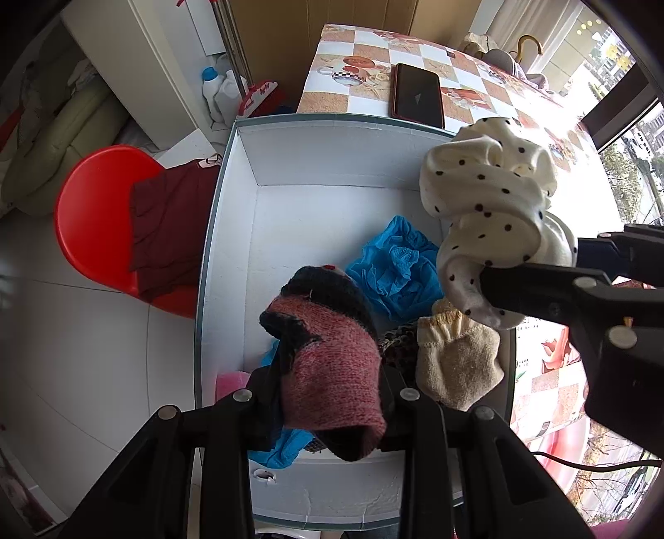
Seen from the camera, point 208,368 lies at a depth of 14.0cm.
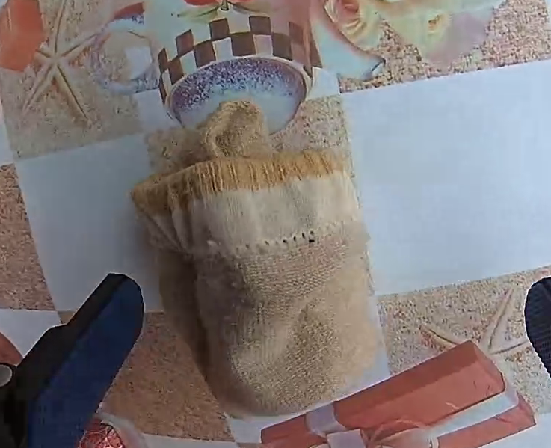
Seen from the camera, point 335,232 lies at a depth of 12.4cm.
